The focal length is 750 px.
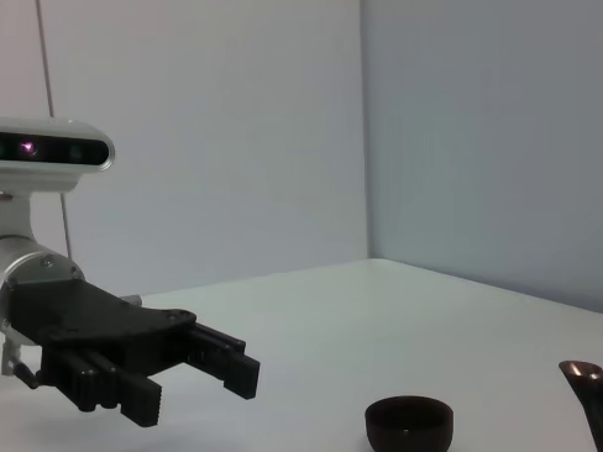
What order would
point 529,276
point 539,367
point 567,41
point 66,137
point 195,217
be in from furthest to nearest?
point 195,217, point 529,276, point 567,41, point 539,367, point 66,137

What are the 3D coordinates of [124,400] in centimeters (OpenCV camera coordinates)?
(-8.4, 8.2, 35.0)

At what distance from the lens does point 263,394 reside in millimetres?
562

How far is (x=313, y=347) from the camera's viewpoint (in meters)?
0.664

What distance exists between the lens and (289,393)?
559 mm

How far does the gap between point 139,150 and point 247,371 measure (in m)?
0.524

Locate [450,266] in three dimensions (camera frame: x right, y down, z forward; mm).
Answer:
(179, 48, 901)

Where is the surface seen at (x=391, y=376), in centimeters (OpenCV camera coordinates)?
(7.1, 11.8, 58.6)

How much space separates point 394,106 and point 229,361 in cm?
61.1

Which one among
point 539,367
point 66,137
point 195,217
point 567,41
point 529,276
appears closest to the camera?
point 66,137

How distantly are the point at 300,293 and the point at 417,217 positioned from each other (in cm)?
18.6

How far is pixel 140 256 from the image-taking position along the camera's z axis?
0.888 m

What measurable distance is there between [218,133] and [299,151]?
0.372 ft

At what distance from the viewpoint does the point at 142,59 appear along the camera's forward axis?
0.857m

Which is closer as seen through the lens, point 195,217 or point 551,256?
point 551,256

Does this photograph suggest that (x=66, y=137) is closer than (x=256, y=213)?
Yes

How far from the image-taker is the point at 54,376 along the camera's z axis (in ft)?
1.200

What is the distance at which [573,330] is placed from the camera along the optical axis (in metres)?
0.671

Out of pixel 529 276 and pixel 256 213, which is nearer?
pixel 529 276

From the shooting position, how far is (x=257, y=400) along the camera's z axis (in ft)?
1.799

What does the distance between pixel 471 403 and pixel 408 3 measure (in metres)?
0.539

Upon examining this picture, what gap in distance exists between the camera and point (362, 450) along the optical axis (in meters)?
0.460

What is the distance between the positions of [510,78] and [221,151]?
1.132 feet
